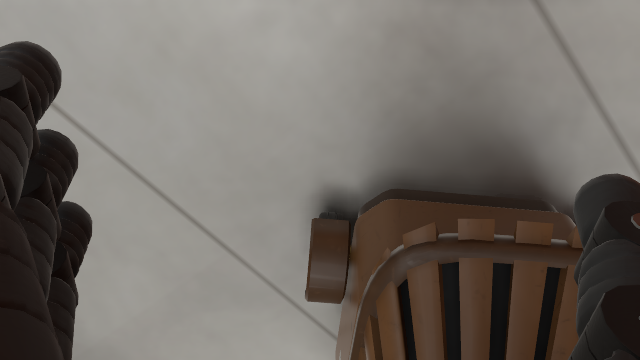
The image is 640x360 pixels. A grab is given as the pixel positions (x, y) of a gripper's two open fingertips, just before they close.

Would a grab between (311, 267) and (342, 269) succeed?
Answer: No

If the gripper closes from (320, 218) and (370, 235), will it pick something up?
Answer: No

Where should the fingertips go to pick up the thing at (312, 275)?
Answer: [[300, 262], [354, 267]]

